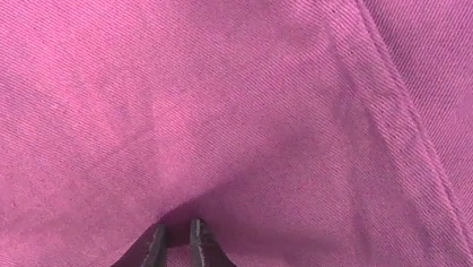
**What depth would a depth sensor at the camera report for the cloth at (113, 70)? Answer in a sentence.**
Seen from the camera, the cloth at (113, 70) lies at a depth of 13.2 centimetres.

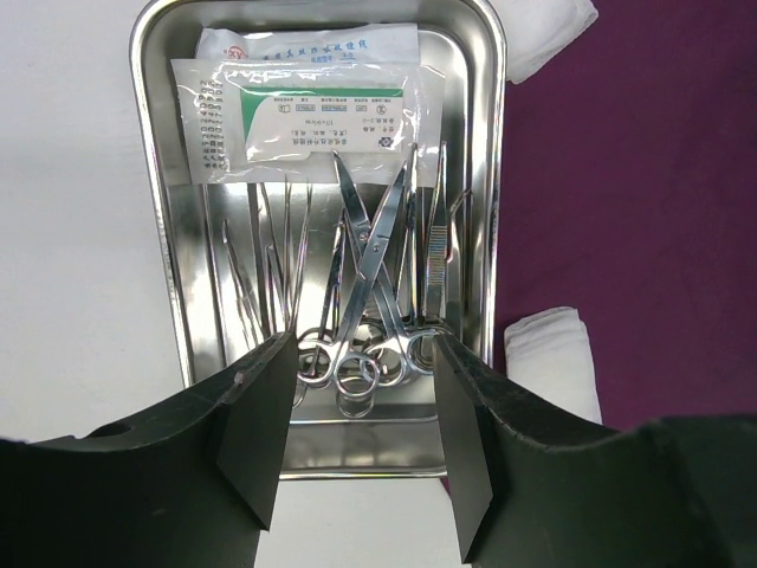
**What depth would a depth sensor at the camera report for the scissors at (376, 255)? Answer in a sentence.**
Seen from the camera, the scissors at (376, 255) lies at a depth of 25.0 centimetres.

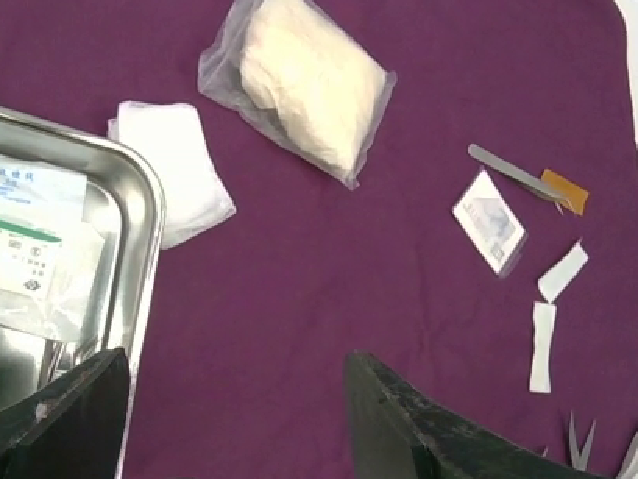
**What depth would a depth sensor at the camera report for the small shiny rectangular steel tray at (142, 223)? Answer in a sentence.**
Seen from the camera, the small shiny rectangular steel tray at (142, 223) lies at a depth of 30.0 centimetres.

